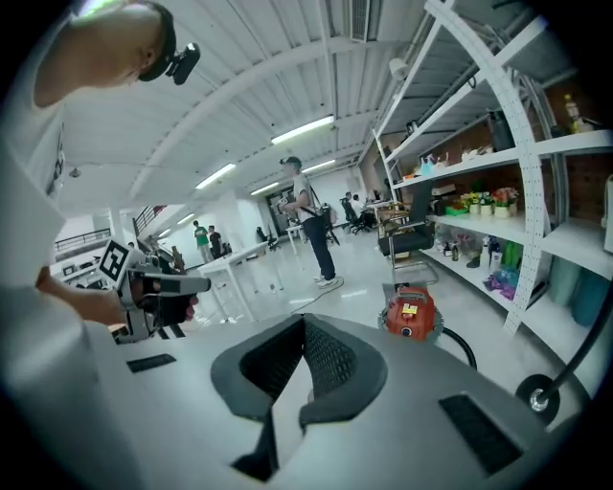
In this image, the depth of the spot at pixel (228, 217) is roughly 525 cm.
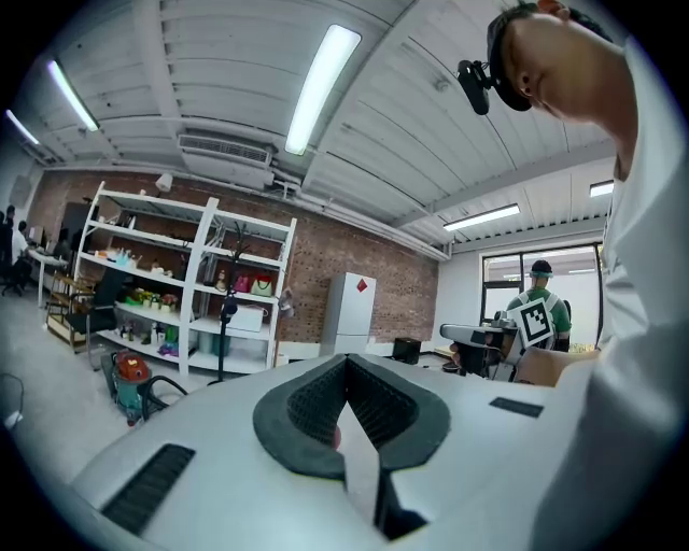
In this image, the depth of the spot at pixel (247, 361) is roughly 174 cm.
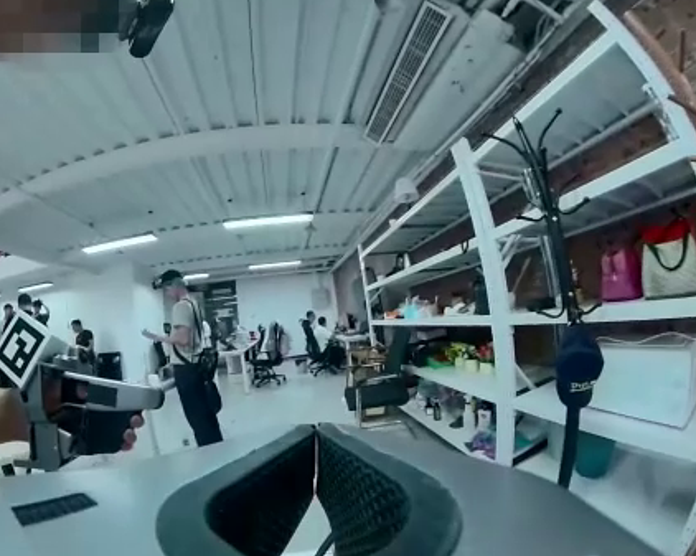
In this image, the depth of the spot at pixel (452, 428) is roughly 169 cm.
